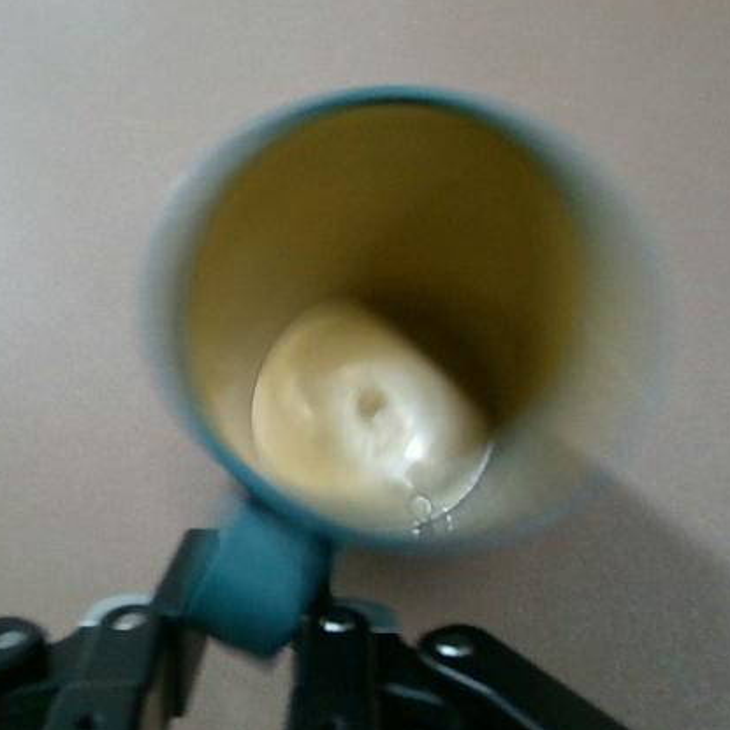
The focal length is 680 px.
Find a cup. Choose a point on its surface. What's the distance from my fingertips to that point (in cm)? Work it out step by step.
Where the fingertips would meet: at (252, 596), depth ≈ 16.4 cm
Cup: at (401, 287), depth ≈ 17.5 cm
Ahead = object depth - fingertip depth = 17.5 - 16.4 = 1.1 cm
Right of the fingertips ≈ 3.8 cm
Down from the fingertips ≈ -7.5 cm
Distance = sqrt(ahead^2 + right^2 + down^2) = sqrt(1.1^2 + 3.8^2 + (-7.5)^2) = 8.5 cm
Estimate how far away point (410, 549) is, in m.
0.17
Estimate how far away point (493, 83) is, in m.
0.29
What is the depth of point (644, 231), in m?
0.22
